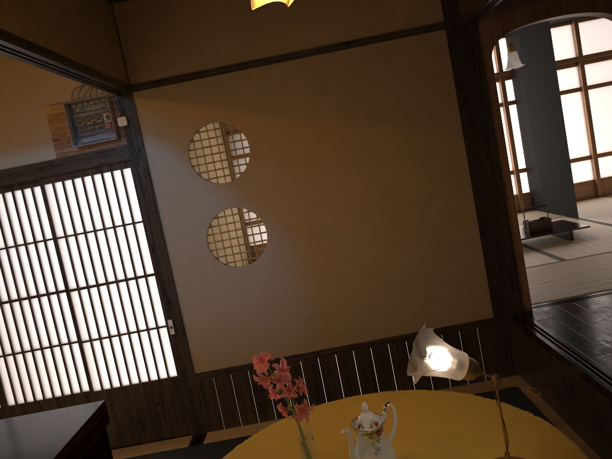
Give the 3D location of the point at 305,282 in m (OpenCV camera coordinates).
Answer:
(-0.01, 0.48, 3.69)

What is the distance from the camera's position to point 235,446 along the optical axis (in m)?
3.52

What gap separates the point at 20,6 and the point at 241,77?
1.51m

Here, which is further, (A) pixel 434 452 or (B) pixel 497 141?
(B) pixel 497 141

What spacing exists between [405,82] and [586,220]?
13.2ft

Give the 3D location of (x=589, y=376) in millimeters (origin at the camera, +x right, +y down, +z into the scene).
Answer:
(1408, 805, 2630)

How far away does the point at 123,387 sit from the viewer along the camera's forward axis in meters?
3.79

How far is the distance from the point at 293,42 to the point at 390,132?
0.89m

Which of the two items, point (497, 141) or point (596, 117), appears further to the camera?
point (596, 117)

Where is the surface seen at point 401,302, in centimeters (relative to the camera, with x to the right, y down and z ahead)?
(67, 61, 370)

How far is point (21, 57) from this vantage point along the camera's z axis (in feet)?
7.69

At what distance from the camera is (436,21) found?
3522 mm

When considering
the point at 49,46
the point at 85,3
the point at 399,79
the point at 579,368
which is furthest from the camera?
the point at 399,79

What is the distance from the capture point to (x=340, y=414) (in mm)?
2202

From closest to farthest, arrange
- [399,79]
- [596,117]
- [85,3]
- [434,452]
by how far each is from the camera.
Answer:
[434,452], [85,3], [399,79], [596,117]

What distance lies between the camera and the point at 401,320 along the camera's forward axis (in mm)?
3714

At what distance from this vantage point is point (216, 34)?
3.54 meters

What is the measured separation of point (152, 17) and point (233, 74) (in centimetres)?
65

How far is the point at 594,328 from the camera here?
10.5 feet

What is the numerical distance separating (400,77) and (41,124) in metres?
2.45

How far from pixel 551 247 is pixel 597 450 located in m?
2.99

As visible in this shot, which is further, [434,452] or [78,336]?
[78,336]

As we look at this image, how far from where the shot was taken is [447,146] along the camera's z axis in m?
3.60
